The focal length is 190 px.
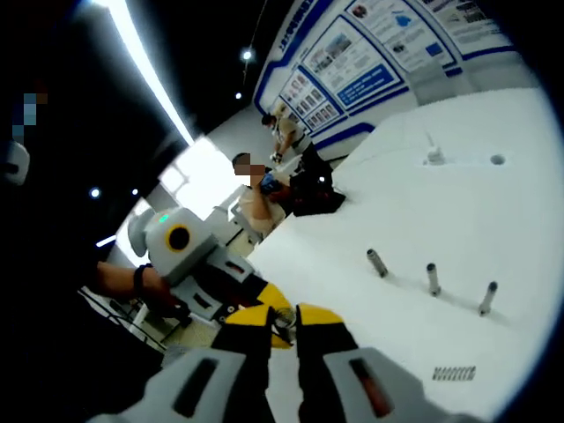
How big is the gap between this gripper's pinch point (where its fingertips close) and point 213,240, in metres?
0.113

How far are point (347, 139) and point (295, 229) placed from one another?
9.381ft

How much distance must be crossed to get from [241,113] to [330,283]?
4913mm

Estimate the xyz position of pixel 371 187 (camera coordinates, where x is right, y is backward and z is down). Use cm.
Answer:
(24.1, -47.2, -8.7)

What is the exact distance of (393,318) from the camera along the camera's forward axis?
18.4cm

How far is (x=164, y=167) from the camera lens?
3.736 metres

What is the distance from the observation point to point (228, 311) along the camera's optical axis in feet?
0.464

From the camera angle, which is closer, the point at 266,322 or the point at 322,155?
the point at 266,322

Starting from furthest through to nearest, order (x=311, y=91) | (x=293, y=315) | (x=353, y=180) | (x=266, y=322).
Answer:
(x=311, y=91) > (x=353, y=180) > (x=293, y=315) > (x=266, y=322)

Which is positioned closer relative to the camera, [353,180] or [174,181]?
[353,180]

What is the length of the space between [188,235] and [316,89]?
3085mm

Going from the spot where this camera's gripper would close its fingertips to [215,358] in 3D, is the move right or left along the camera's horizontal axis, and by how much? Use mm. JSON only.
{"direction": "left", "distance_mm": 29}

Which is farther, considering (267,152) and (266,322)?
(267,152)

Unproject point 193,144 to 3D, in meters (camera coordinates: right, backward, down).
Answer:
(-2.203, -3.820, -1.774)

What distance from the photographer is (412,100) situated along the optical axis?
138.0 cm

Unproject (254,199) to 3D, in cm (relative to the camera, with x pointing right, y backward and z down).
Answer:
(-18.6, -110.6, -11.5)

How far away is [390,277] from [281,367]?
225mm

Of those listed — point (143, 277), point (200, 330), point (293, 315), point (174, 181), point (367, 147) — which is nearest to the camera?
point (293, 315)

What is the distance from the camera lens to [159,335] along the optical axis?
8.158 ft

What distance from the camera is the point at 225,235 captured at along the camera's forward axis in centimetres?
441.0

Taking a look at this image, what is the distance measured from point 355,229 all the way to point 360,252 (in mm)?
77

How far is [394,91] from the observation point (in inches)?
58.44

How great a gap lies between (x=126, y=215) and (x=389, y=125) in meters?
5.413

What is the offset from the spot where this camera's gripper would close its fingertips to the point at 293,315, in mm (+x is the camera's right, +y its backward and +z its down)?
(3, -6, 15)

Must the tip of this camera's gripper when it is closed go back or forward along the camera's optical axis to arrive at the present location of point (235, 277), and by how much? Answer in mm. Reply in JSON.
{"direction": "forward", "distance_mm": 41}

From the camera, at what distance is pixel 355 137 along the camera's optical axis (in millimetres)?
2685

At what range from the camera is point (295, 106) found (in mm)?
3108
